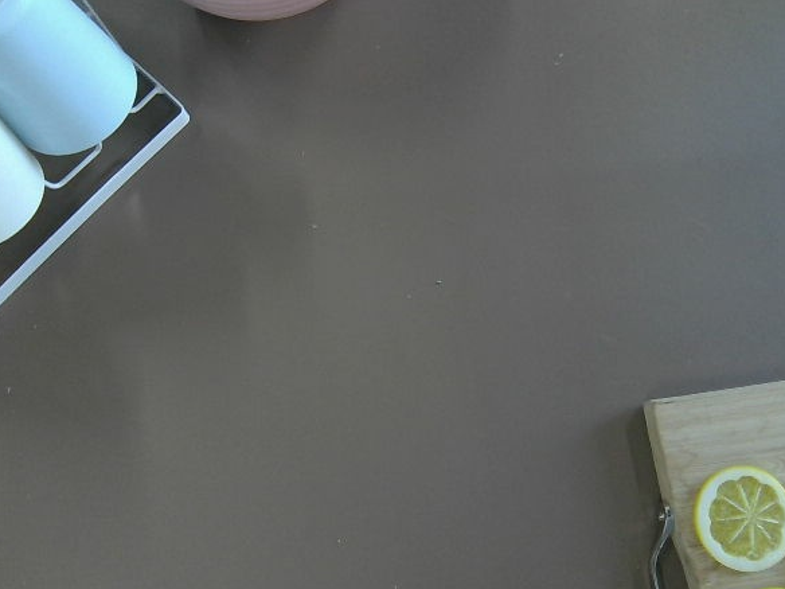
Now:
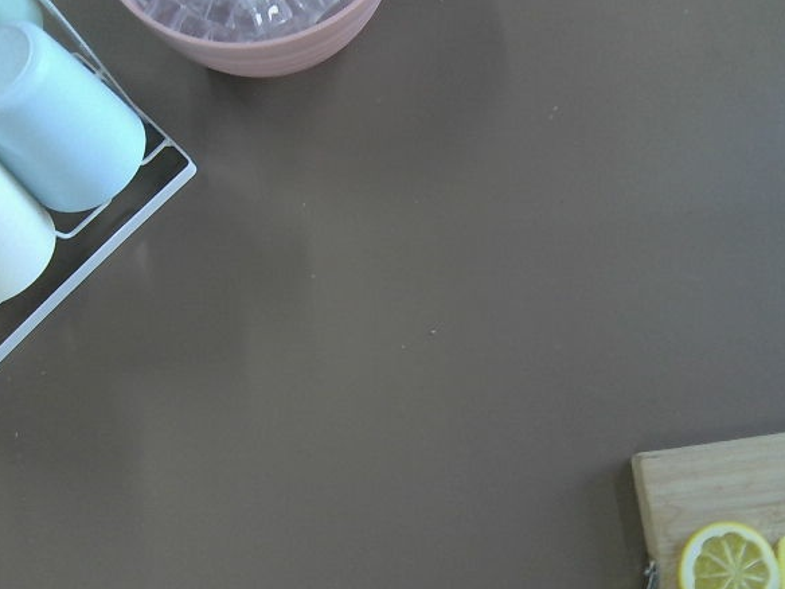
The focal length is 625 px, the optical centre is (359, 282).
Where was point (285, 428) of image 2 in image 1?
[288, 382]
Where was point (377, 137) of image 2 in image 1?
[376, 83]
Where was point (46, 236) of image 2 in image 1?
[34, 182]
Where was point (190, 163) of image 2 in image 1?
[182, 111]
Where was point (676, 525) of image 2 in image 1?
[691, 469]
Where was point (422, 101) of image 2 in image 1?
[423, 44]
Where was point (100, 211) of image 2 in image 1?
[89, 161]
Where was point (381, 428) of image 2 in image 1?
[386, 380]
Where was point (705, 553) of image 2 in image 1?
[720, 496]
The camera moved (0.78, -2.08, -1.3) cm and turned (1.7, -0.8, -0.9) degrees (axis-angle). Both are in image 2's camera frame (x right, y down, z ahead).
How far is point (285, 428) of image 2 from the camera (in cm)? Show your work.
In image 1: (288, 382)
Lens distortion: small
Without the rotation = (288, 382) rotated by (-1.7, 0.8, 0.9) degrees = (295, 400)
Shift in y = 400 − 428 = -28 px
Pixels from centre = 400 − 282 = 118 px
Depth = (focal length × move down − pixels from centre × move ahead) ÷ shift = (625 × (-2.08) − 118 × (-1.3)) ÷ (-28) = (-1300 − (-153.4)) ÷ (-28) = -1146.6 ÷ (-28) = 40.9 cm
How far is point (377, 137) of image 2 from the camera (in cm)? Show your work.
In image 1: (376, 83)
Lens distortion: small
Without the rotation = (376, 83) rotated by (-1.7, 0.8, 0.9) degrees = (387, 103)
Shift in y = 103 − 137 = -34 px
Pixels from centre = 103 − 282 = -179 px
Depth = (focal length × move down − pixels from centre × move ahead) ÷ shift = (625 × (-2.08) − (-179) × (-1.3)) ÷ (-34) = (-1300 − 232.7) ÷ (-34) = -1532.7 ÷ (-34) = 45.1 cm
